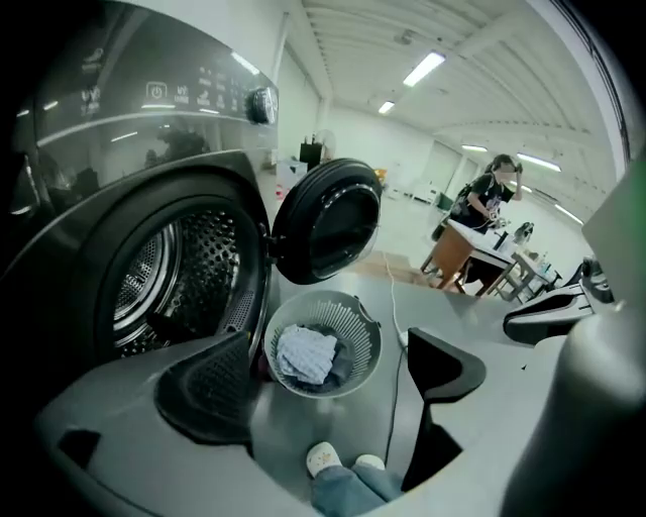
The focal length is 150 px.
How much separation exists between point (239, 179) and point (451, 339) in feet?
4.054

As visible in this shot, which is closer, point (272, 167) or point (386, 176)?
point (272, 167)

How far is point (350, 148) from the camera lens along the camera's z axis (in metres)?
4.669

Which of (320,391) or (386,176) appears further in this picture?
(386,176)

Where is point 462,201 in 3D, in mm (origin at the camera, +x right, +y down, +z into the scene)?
(1296, -537, 1119)

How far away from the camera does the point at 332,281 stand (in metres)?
0.979

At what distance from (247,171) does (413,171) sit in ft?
21.353

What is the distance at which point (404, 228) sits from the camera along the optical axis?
2.776 metres

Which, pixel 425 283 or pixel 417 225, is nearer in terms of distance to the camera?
pixel 425 283

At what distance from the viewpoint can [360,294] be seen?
926 millimetres

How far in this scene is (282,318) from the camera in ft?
1.588

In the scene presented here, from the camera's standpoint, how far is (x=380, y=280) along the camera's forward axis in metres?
1.057

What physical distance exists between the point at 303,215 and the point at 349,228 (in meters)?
0.198

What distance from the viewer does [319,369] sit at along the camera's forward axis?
43.0 cm

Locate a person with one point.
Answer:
(485,197)

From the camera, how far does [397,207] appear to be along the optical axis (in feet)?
12.722

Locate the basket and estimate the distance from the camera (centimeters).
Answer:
(323, 298), 55.9 centimeters

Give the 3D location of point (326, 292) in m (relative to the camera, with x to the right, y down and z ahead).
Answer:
(-0.002, 0.126, 0.540)

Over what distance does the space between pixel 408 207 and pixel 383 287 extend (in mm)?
4158
